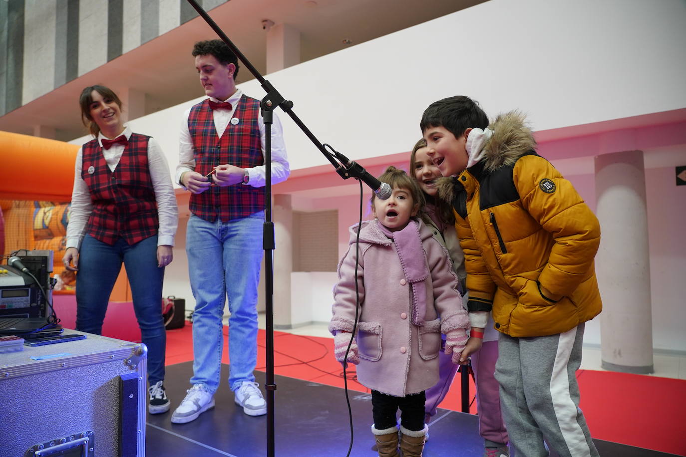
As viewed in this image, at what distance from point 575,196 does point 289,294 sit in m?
4.55

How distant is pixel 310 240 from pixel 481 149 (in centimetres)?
524

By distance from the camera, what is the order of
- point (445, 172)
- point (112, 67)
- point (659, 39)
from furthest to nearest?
point (112, 67), point (659, 39), point (445, 172)

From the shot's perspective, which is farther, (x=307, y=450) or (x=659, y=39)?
(x=659, y=39)

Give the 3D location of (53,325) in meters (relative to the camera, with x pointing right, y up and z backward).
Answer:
(-0.90, -0.30, -1.31)

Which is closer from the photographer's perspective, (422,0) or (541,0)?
(541,0)

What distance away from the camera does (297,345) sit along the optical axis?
4211 millimetres

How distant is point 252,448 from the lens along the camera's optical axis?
4.63ft

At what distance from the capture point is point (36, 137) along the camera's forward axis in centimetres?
323

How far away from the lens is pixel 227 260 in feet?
5.74

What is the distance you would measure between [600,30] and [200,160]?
2674mm

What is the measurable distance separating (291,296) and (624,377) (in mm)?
3565

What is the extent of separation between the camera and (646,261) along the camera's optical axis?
10.1 ft

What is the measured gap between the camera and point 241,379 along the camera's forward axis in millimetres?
1774

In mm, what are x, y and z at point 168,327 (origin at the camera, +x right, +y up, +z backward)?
(-2058, -1169, -4984)

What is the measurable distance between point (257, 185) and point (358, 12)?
13.9 ft

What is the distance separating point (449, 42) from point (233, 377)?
293cm

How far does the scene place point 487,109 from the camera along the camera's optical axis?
316 cm

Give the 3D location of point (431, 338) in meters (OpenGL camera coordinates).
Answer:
(0.26, -0.33, -1.26)

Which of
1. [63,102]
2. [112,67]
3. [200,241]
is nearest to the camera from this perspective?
[200,241]

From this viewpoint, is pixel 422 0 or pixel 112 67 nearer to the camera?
pixel 422 0

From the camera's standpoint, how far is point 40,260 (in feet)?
4.67

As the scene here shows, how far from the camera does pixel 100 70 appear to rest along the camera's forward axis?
6.33 m
